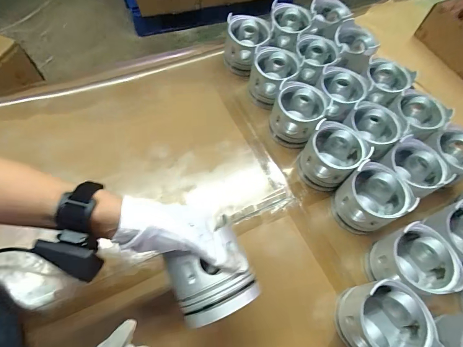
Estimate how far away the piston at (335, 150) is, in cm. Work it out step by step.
Edges: (351, 129), (313, 188)
Physical size ≈ 13.8 cm
Size in pixels = √((351 − 313)² + (188 − 129)²) = 70 px
Focal length ≈ 290 px
Depth = focal length × physical size / size in pixels = 290 × 13.8 / 70 = 57.2 cm
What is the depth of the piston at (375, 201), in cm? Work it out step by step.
Edges: (342, 225), (396, 174)
Physical size ≈ 13.7 cm
Size in pixels = √((396 − 342)² + (225 − 174)²) = 74 px
Depth = focal length × physical size / size in pixels = 290 × 13.7 / 74 = 53.7 cm
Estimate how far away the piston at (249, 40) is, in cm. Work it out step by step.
Edges: (247, 15), (247, 76)
Physical size ≈ 14.9 cm
Size in pixels = 76 − 15 = 61 px
Depth = focal length × physical size / size in pixels = 290 × 14.9 / 61 = 70.8 cm
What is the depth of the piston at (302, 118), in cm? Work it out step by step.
Edges: (312, 86), (283, 145)
Physical size ≈ 14.1 cm
Size in pixels = √((312 − 283)² + (145 − 86)²) = 66 px
Depth = focal length × physical size / size in pixels = 290 × 14.1 / 66 = 62.0 cm
